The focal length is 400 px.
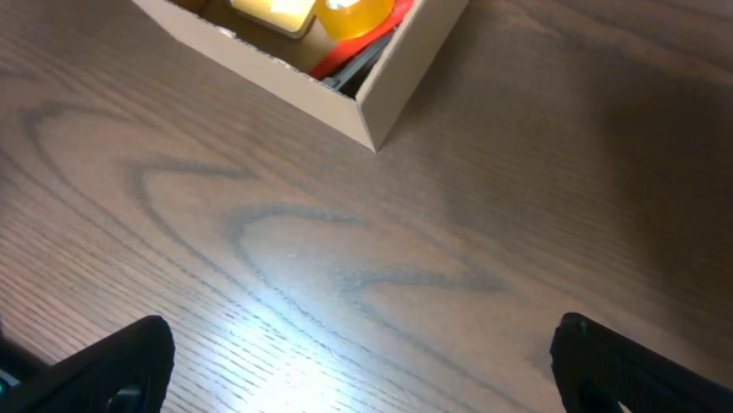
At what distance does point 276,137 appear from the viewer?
29.8 centimetres

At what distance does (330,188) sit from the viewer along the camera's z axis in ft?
0.952

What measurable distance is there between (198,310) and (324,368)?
0.338 ft

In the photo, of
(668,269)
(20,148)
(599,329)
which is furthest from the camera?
(20,148)

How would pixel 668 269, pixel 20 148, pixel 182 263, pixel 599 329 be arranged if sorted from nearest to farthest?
pixel 599 329, pixel 668 269, pixel 182 263, pixel 20 148

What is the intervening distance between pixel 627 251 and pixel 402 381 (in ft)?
0.569

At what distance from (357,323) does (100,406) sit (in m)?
0.215

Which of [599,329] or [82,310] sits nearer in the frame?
[599,329]

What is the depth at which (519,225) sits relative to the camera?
10.79 inches

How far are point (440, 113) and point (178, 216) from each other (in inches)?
8.35

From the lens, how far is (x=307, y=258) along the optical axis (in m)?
0.287

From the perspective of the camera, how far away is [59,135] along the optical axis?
12.57 inches

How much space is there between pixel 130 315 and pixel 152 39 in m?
0.222

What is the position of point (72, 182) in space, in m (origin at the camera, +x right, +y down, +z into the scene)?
(-0.239, -0.019, 0.314)

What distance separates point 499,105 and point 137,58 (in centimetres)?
29.0

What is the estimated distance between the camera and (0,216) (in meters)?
0.318

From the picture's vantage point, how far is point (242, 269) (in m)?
0.292

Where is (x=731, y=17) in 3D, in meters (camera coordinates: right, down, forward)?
(0.248, -0.128, 0.273)

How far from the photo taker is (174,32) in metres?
0.287

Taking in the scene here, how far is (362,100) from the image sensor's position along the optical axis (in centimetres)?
19.0

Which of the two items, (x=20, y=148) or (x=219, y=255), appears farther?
(x=20, y=148)

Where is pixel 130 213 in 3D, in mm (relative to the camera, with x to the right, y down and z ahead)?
(-186, 5, 306)
